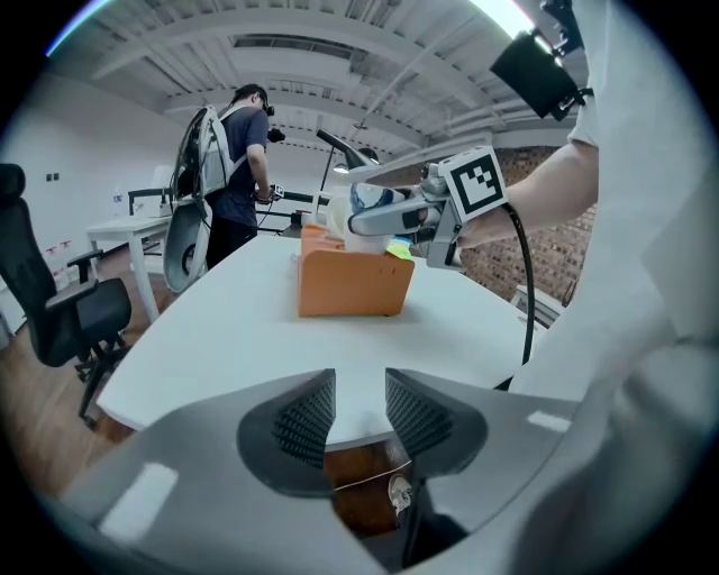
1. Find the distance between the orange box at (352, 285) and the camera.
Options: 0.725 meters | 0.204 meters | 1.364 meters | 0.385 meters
0.204 meters
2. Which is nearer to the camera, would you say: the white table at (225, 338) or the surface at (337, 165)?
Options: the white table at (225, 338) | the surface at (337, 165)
the white table at (225, 338)
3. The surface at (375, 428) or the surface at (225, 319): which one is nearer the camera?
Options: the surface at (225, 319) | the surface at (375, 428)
the surface at (375, 428)
